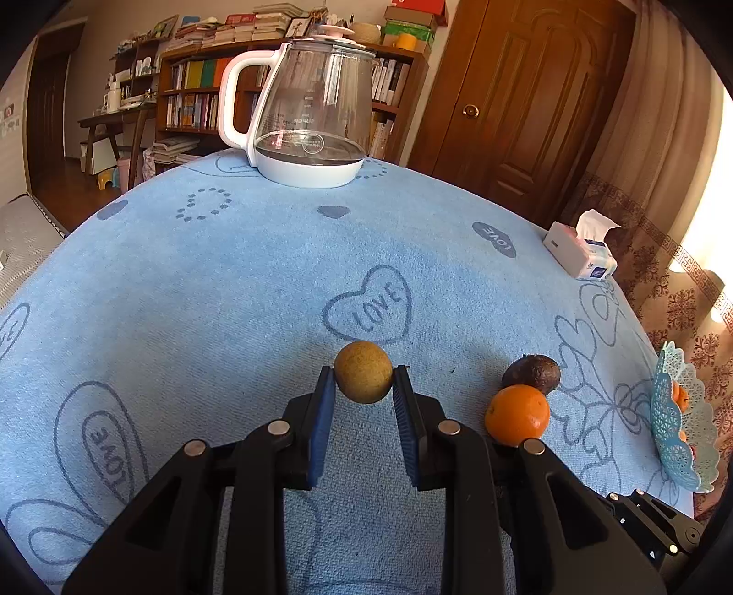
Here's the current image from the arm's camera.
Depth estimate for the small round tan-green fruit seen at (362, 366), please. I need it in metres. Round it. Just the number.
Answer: 0.11
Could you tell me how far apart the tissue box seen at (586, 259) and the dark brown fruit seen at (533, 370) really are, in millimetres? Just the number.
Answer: 294
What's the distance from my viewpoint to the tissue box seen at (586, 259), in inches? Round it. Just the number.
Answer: 12
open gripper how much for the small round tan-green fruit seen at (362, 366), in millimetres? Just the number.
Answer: 24
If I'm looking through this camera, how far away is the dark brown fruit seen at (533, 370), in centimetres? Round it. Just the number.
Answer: 15
